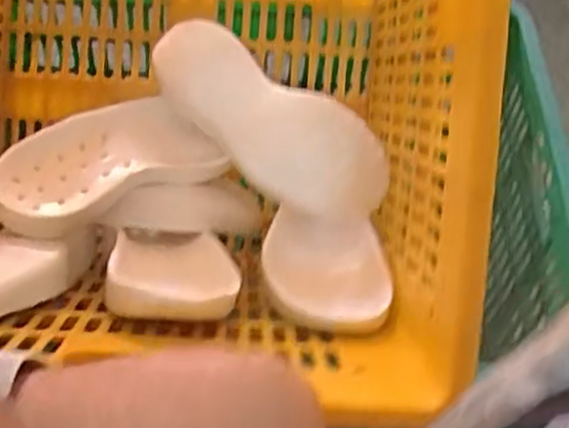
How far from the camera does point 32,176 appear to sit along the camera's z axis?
760 mm

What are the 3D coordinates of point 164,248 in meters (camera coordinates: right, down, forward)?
(-0.124, 0.034, 0.809)

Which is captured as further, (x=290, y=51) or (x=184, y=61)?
(x=290, y=51)

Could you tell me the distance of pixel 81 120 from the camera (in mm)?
810

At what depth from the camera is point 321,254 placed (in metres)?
0.79

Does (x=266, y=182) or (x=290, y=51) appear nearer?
(x=266, y=182)

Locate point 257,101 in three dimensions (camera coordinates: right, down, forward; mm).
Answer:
(-28, -119, 815)

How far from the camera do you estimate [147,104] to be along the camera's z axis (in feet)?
2.74

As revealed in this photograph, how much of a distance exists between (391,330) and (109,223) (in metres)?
0.31

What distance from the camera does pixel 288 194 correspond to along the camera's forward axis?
796 mm

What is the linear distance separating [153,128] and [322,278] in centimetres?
23.9

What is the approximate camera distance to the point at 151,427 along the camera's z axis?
0.35 m

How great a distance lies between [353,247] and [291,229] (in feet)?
0.21

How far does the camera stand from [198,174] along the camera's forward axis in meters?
0.82

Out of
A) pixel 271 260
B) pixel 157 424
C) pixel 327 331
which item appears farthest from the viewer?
pixel 271 260

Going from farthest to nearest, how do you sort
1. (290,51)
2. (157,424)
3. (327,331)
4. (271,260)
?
(290,51), (271,260), (327,331), (157,424)

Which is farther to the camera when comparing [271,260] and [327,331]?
[271,260]

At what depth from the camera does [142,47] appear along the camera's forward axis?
925mm

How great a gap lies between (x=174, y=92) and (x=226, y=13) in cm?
13.5

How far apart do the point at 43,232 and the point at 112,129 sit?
0.14m

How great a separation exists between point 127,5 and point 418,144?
0.42 m

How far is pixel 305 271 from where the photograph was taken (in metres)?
0.78

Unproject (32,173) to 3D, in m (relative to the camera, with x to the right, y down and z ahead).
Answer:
(-0.247, -0.040, 0.759)
